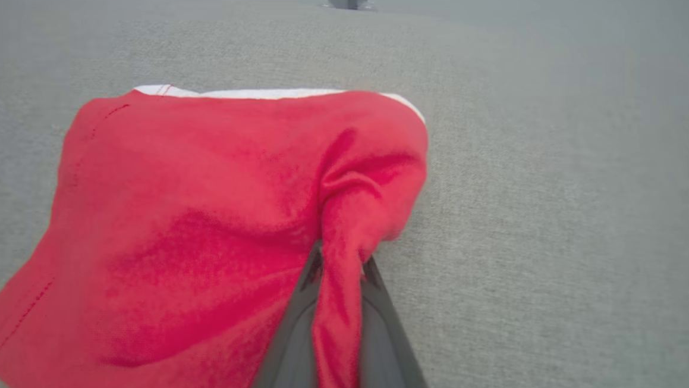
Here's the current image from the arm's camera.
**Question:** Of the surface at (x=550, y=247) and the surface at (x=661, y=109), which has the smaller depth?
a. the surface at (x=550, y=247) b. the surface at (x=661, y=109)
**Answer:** a

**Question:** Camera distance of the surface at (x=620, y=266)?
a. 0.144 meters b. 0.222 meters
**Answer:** a

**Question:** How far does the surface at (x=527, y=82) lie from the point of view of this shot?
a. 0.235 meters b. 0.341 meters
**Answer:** a

